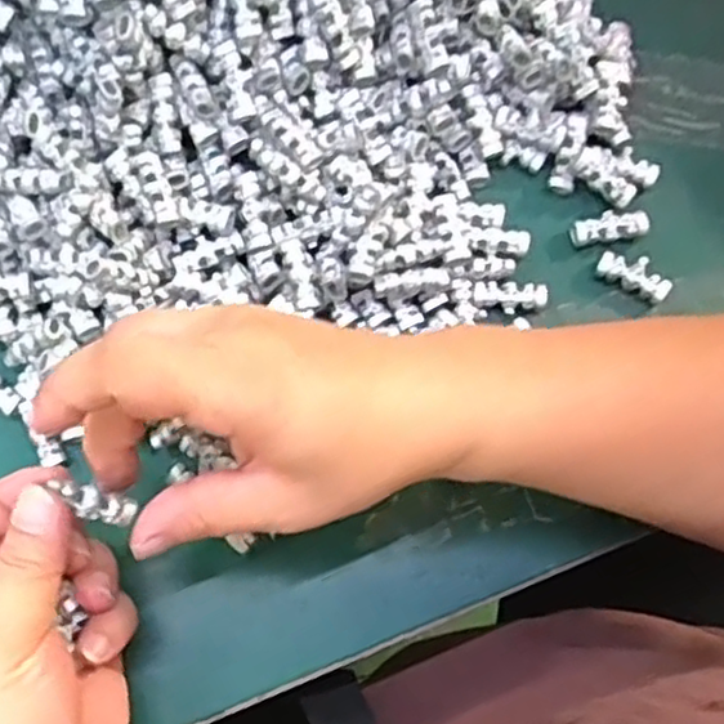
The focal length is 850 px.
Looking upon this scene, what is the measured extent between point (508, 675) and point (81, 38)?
0.325 metres

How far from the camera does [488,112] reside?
15.11 inches

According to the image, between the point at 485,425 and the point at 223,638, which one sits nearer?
the point at 485,425

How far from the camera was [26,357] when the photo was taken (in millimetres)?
333

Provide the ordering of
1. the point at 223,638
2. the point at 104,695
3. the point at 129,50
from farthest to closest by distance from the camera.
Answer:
the point at 129,50 → the point at 223,638 → the point at 104,695

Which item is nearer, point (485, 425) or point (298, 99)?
point (485, 425)

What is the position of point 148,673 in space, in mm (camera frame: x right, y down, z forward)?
(-83, 120, 305)

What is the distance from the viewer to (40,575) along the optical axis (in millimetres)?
246

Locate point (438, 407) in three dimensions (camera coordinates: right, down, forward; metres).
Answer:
(0.022, 0.016, 0.272)

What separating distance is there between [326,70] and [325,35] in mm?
14

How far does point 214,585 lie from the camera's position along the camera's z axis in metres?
0.328

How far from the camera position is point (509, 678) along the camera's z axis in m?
0.376

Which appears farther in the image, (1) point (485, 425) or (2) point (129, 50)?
(2) point (129, 50)

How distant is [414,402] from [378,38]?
0.616 feet

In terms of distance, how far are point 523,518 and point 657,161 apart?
16.8 centimetres

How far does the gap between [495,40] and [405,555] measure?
0.215 metres

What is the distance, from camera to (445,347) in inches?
11.34

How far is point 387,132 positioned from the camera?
1.240ft

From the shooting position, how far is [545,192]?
0.392m

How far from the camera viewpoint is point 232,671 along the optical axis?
307mm

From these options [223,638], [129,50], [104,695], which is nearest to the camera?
[104,695]

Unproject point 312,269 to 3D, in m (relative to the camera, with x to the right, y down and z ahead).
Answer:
(-0.022, -0.035, 0.353)

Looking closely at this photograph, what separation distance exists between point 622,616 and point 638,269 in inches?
6.48
